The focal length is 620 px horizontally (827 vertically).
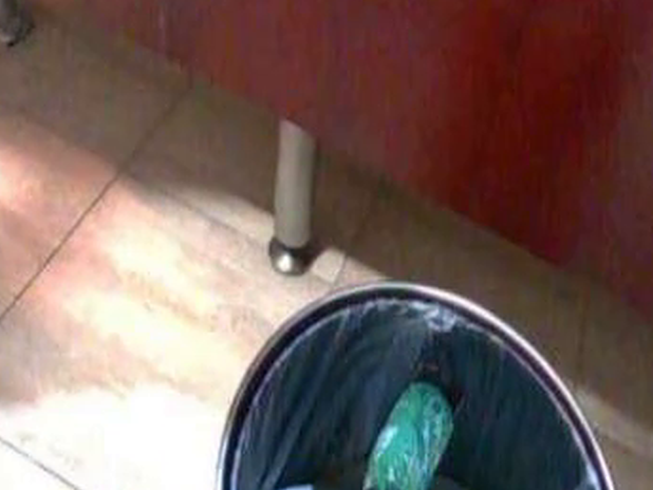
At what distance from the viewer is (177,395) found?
65.4 centimetres

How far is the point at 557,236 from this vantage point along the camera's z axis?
53.4cm

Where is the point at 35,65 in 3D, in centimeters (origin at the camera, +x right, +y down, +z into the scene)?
(-40.4, -18.4, 89.3)

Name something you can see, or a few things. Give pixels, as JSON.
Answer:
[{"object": "black trash bin", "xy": [308, 397]}]

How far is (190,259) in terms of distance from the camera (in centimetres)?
75.2

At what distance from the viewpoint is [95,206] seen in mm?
776

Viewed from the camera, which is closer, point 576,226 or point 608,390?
point 576,226

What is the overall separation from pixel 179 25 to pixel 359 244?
30.6cm

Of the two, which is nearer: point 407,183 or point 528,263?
point 407,183

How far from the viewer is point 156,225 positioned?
0.771 meters

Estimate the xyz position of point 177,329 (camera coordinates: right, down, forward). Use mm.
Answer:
(-167, 72, 698)

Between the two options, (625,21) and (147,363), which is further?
(147,363)

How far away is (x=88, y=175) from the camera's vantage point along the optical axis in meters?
0.799

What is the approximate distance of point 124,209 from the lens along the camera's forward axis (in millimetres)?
777

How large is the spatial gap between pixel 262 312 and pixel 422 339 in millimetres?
348

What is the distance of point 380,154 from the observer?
1.879ft

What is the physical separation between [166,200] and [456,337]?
498 mm

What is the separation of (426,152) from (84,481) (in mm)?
399
